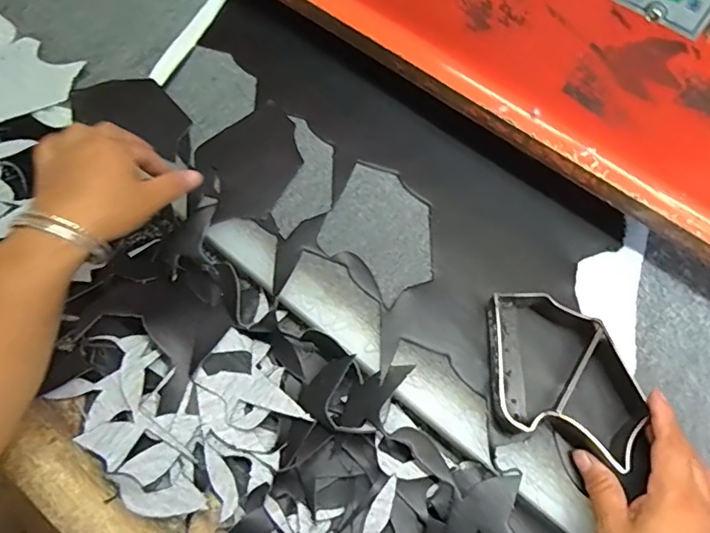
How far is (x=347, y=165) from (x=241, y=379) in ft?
0.754

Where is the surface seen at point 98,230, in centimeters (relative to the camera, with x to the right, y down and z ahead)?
(-18.9, -2.7, 38.7)

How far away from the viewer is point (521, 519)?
0.385m

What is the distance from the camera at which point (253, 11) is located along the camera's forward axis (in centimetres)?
60.6

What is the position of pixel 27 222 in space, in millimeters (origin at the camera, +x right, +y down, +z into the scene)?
(-224, -30, 362)

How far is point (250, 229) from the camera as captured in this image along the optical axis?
18.94 inches

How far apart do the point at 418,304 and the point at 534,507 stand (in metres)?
0.180

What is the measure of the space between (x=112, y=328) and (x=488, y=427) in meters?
0.327

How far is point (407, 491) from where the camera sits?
0.406 m

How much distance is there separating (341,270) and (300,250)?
0.042 metres

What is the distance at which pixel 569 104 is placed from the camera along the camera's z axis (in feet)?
1.358

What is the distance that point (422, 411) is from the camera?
421 mm

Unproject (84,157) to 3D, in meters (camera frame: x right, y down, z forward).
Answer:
(-0.201, -0.081, 0.389)

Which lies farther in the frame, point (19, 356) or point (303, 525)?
point (303, 525)

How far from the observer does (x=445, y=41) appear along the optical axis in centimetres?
44.5

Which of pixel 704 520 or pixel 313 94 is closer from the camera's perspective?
pixel 704 520

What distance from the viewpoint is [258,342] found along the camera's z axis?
0.466 metres

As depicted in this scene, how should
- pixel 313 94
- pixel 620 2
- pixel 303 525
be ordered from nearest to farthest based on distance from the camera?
pixel 620 2 → pixel 303 525 → pixel 313 94

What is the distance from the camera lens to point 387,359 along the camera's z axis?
43.2 centimetres

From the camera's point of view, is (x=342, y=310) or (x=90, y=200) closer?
(x=90, y=200)

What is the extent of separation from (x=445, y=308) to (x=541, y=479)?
153 millimetres

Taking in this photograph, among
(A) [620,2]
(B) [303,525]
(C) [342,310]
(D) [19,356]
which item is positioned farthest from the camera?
(C) [342,310]

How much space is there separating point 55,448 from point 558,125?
0.474 m
